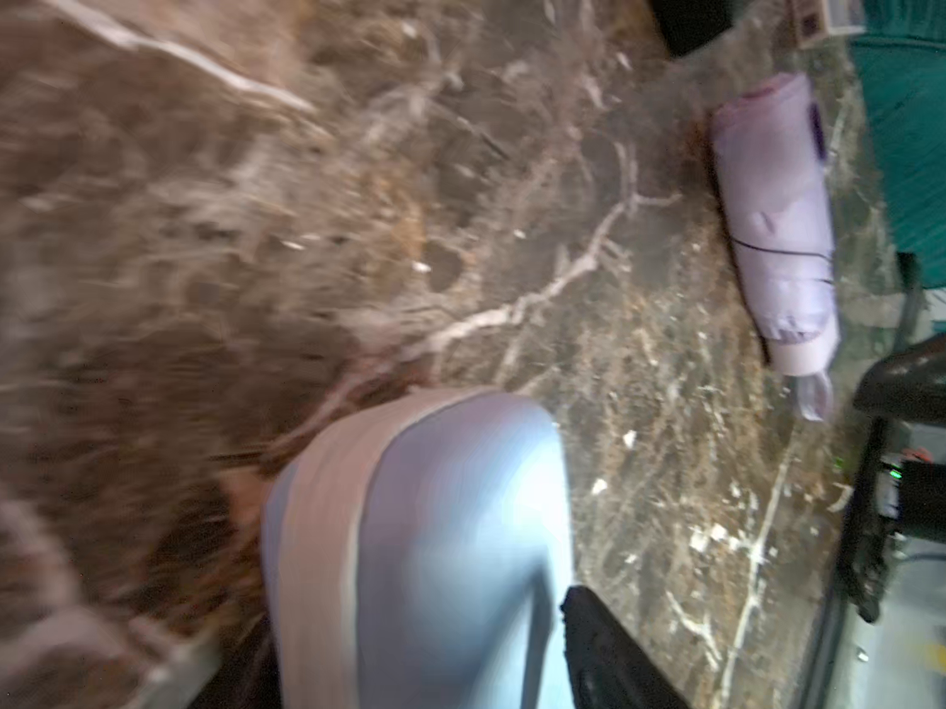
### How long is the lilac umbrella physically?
Estimated 22.0 centimetres.

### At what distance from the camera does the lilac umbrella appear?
Maybe 22.9 centimetres.

